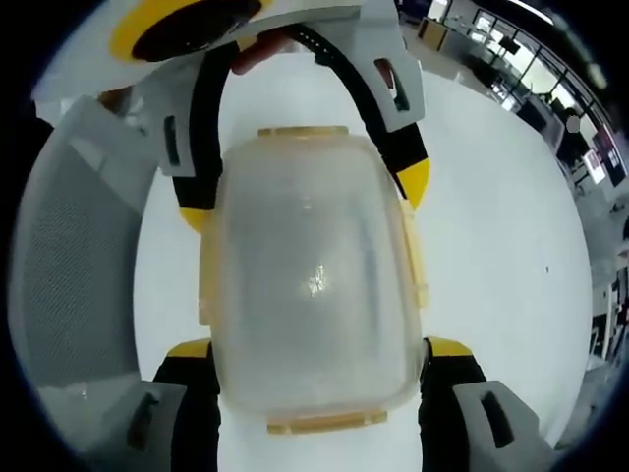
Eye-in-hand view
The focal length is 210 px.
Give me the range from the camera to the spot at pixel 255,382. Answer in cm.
Somewhere near 12 centimetres.
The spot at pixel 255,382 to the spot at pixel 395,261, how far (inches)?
Estimated: 6 inches.
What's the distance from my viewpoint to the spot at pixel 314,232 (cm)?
Roughly 17 centimetres.
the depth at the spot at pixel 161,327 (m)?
Around 0.15 metres.
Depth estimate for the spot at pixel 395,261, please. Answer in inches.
That's 6 inches.
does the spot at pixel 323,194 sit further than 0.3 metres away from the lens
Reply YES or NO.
NO
